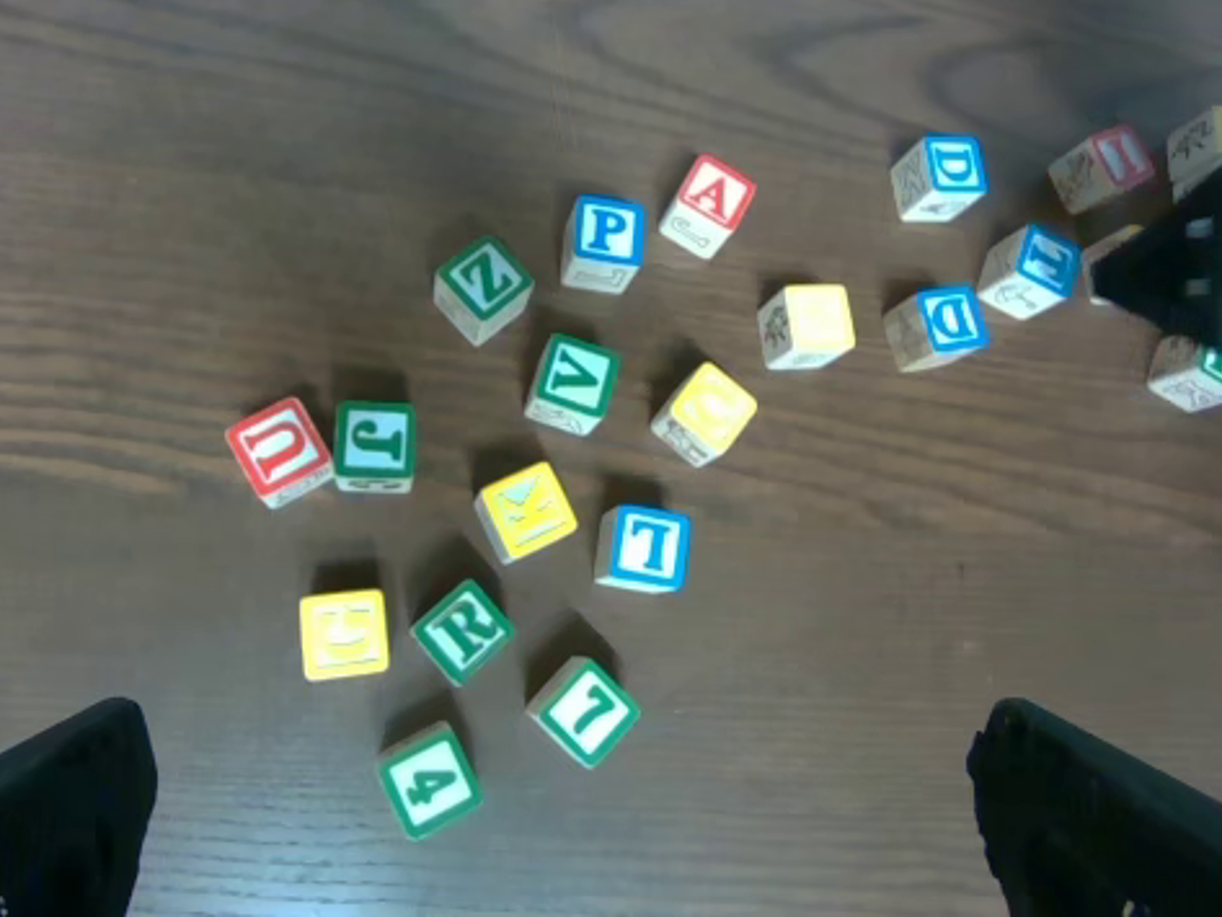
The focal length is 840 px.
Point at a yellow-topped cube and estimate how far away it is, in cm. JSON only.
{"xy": [339, 618], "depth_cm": 30.9}
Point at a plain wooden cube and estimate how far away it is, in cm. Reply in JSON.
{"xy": [804, 324], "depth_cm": 37.1}
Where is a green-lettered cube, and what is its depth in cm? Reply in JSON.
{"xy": [427, 776], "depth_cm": 30.3}
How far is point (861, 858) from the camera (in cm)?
35.5
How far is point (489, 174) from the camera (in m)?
0.391
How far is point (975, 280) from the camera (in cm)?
42.9
